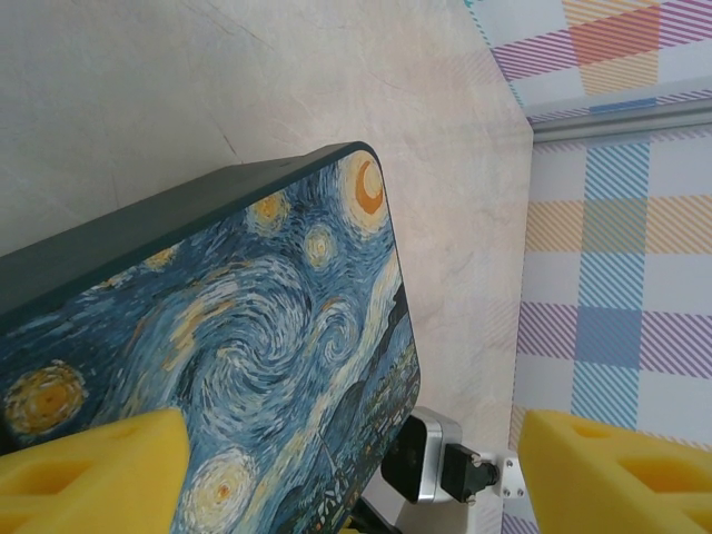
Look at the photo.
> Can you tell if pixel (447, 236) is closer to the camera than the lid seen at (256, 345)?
No.
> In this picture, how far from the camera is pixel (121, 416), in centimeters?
9.2 cm.
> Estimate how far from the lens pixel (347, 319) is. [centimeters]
15.9 cm.
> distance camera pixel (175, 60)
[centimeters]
18.1 cm.
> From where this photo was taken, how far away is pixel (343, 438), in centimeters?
16.1 cm.
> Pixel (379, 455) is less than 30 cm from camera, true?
Yes.
